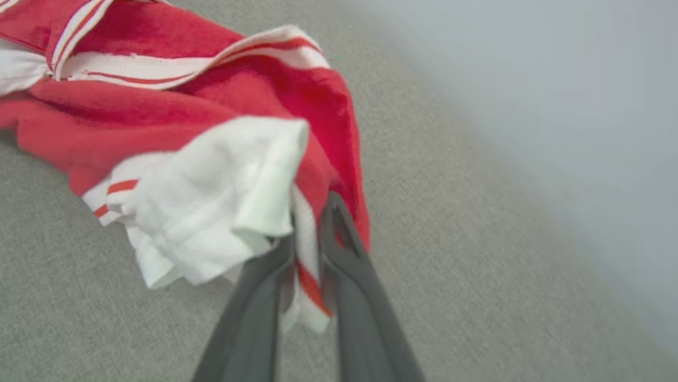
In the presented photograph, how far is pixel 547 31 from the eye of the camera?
41.5 centimetres

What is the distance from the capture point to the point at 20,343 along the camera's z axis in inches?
6.65

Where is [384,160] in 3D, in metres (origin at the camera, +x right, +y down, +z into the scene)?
(0.035, -0.025, 0.292)

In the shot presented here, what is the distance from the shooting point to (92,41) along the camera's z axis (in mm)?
177

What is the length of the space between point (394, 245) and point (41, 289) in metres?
0.214

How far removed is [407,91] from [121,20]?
25.0 cm

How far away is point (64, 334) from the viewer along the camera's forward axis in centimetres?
17.6

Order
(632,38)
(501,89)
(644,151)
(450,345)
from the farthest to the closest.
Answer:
(501,89) > (644,151) > (632,38) > (450,345)

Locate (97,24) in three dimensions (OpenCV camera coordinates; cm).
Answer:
(-12.5, -8.7, 17.4)

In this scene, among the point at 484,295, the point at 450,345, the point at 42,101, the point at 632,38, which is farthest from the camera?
the point at 632,38

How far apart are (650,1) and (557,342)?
319 mm

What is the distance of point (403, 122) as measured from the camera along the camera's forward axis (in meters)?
0.323

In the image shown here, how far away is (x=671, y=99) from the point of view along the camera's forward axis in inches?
14.43

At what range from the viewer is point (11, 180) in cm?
19.8

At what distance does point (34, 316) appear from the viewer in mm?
175

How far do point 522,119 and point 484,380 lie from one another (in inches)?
13.98

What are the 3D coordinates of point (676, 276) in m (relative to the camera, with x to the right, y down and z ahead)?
(0.385, 0.098, 0.438)

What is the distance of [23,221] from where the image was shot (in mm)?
191

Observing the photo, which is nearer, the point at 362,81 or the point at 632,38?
the point at 362,81

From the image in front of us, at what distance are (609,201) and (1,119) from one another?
579 mm

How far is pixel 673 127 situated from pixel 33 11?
53.8 centimetres

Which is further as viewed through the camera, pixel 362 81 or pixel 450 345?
pixel 362 81

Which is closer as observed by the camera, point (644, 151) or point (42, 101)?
point (42, 101)
